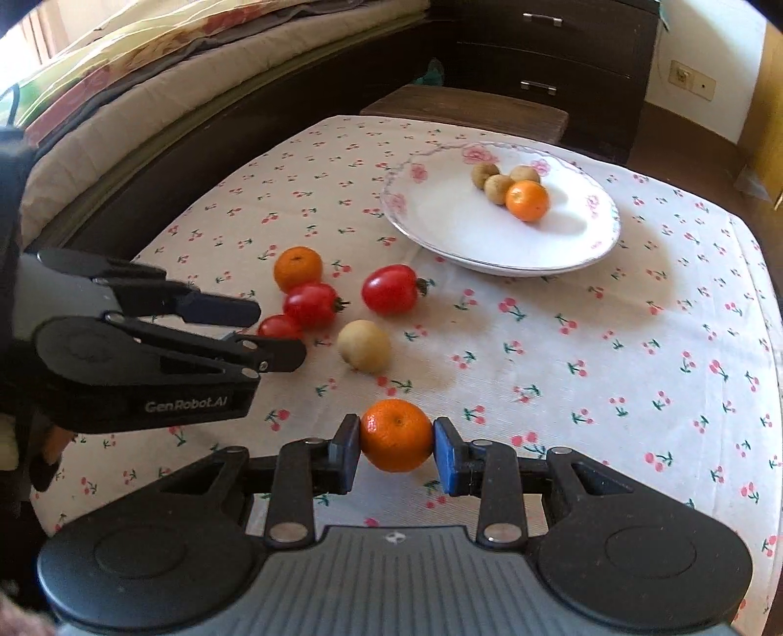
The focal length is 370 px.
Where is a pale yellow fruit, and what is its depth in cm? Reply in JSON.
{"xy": [362, 343], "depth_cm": 19.4}
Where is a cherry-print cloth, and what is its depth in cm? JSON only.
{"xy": [642, 361], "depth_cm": 19.2}
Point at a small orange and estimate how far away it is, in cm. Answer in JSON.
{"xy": [300, 265], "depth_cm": 22.8}
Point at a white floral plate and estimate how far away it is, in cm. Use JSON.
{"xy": [430, 199], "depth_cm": 28.7}
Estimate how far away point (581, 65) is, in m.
0.60
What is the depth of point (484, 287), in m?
0.24
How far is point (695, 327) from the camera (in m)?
0.20
